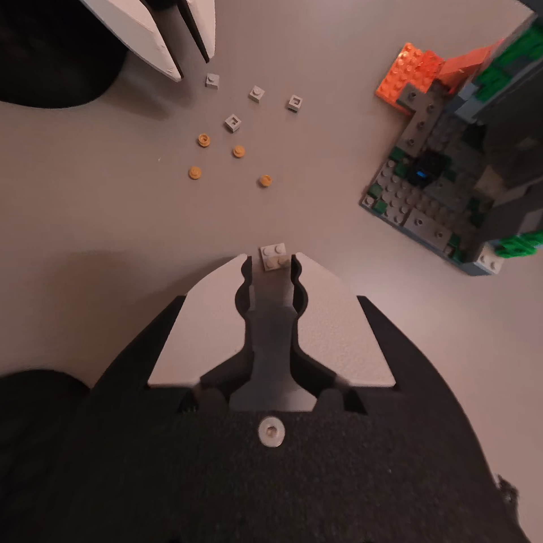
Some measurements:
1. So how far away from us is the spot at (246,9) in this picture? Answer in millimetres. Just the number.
168
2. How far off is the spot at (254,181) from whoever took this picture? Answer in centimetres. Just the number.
16
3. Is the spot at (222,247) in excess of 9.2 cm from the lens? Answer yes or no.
Yes.
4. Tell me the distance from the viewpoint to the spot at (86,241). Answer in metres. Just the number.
0.14
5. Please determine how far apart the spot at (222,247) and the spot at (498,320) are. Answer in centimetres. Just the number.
20
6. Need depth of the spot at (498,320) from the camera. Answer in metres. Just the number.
0.16
